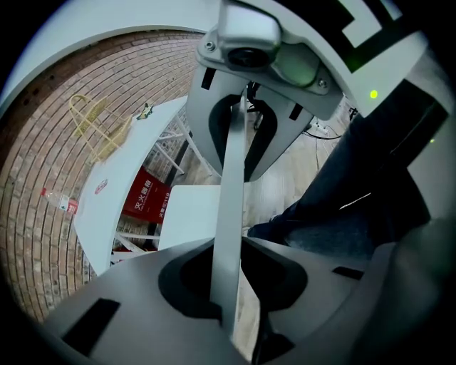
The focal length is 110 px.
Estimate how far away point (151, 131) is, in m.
0.326
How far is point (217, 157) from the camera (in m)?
0.110
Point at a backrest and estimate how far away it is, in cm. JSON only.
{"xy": [230, 207], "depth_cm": 8.1}
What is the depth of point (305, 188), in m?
0.846
